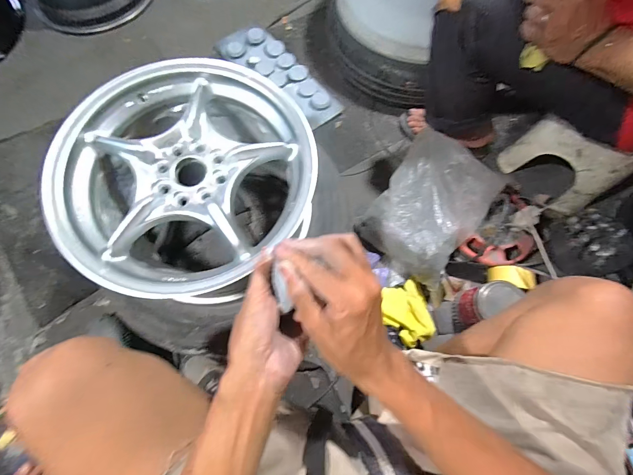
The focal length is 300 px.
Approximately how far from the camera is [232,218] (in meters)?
0.47

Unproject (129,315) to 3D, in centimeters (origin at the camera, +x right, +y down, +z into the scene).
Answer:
(-35.8, 14.8, 58.0)

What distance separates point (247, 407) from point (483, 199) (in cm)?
61.6

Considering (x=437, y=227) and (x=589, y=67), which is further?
(x=437, y=227)

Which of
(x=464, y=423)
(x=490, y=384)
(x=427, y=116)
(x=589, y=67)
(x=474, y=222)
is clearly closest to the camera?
(x=464, y=423)

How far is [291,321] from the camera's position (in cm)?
30.2

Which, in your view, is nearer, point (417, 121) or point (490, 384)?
point (490, 384)

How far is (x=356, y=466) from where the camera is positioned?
0.31m

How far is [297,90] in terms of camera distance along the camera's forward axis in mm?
929

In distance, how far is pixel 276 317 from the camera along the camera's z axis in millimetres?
292

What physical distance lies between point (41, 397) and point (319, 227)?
471mm

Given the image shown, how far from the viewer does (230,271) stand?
44.9 centimetres

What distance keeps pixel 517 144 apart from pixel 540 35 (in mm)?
397

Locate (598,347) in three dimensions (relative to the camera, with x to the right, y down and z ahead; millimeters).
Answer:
(311, 121, 334)

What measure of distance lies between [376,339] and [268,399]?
0.358 feet

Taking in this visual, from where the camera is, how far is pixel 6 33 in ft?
3.64

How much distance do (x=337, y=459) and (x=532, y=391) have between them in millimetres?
225

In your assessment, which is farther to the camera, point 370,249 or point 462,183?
point 370,249

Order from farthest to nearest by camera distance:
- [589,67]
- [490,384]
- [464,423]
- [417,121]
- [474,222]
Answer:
[417,121] → [474,222] → [589,67] → [490,384] → [464,423]

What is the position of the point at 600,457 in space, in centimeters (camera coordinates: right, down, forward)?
(28.5, 22.1, 30.4)

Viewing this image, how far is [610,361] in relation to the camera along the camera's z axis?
12.84 inches

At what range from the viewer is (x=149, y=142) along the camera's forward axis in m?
0.51

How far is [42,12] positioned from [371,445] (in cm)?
158.0
